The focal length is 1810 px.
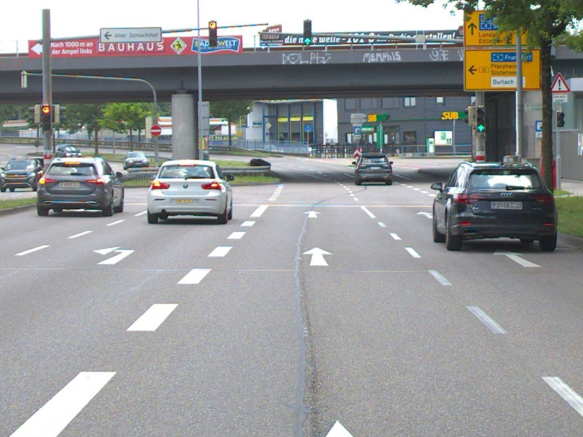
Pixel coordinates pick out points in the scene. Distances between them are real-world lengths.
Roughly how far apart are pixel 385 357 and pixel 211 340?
5.85 ft

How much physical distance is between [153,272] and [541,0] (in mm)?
20905

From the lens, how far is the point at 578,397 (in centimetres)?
1163

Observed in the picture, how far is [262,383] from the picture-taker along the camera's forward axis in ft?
39.9

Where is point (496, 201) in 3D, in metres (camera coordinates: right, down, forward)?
(3.16, -0.26, 27.93)

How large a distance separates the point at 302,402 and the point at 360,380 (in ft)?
4.32

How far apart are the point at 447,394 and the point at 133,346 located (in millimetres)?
3609

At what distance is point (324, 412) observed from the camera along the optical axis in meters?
10.8

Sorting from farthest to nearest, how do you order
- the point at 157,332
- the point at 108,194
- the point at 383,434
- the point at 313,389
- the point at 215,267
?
the point at 108,194
the point at 215,267
the point at 157,332
the point at 313,389
the point at 383,434

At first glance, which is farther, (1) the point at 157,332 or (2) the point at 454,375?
(1) the point at 157,332

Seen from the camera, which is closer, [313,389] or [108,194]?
[313,389]

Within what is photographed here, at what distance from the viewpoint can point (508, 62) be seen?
58.3 metres

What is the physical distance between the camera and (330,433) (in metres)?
9.99

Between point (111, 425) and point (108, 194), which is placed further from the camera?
point (108, 194)

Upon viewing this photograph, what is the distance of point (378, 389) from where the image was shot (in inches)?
470

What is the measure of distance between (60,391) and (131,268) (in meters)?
12.5

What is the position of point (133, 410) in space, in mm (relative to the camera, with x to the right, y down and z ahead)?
(-938, 1137, 10808)

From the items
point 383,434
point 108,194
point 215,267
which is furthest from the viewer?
point 108,194

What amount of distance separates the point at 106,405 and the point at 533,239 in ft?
58.6

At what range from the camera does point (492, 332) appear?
1582 cm

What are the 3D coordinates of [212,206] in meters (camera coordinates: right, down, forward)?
(-1.74, -0.25, 39.78)

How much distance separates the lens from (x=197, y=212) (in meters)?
40.4

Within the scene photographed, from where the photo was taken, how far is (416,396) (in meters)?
11.6
